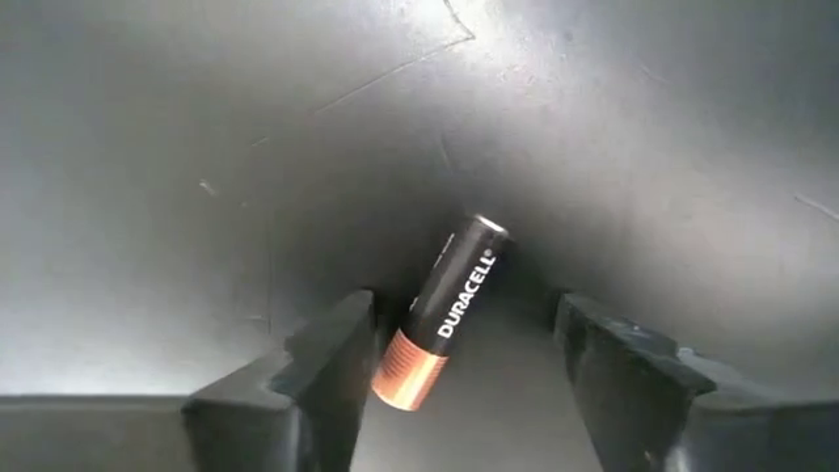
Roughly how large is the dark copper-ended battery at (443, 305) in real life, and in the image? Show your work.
Physical size ≈ 5.3 cm
Opposite edges: (389, 404), (491, 220)
Size in pixels = √((491 − 389)² + (404 − 220)²) = 210 px
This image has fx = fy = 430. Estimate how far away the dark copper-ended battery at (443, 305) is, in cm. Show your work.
Distance from the camera = focal length × physical size ÷ size in pixels = 430 × 5.3 ÷ 210 = 10.9 cm
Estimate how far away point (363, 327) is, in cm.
9.1
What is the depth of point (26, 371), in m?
0.125
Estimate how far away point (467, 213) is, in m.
0.109
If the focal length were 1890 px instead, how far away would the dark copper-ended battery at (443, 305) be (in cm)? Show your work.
Distance from the camera = focal length × physical size ÷ size in pixels = 1890 × 5.3 ÷ 210 = 47.7 cm
